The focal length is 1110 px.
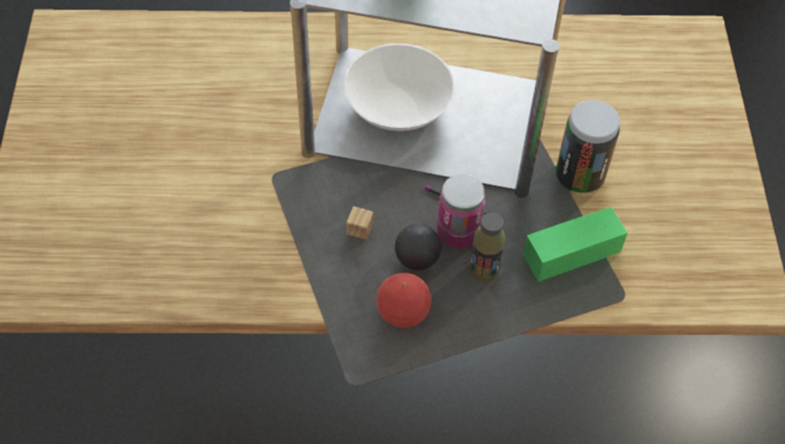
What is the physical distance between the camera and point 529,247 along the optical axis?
1581mm

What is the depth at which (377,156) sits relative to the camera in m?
1.707

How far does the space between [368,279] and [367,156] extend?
218mm

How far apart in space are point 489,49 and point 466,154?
0.231 meters

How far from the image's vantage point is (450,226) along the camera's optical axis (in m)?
1.576

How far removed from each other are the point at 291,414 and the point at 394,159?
0.928m

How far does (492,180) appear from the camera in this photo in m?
1.686

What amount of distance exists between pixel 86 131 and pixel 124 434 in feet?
2.983

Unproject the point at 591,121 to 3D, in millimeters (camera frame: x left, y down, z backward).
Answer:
(-285, -144, -1587)

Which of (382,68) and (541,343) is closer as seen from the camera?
(382,68)

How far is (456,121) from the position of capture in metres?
1.750

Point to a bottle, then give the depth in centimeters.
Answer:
(488, 248), 151.8 centimeters

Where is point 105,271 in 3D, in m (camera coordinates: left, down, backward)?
(0.411, 0.071, -1.590)

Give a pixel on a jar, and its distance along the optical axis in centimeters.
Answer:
(460, 210), 154.1 centimeters

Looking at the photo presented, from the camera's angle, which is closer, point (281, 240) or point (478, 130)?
point (281, 240)

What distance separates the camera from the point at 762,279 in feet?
5.264

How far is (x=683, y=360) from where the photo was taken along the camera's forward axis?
99.80 inches

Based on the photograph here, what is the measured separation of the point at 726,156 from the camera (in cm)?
173.0

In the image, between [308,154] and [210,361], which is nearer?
[308,154]
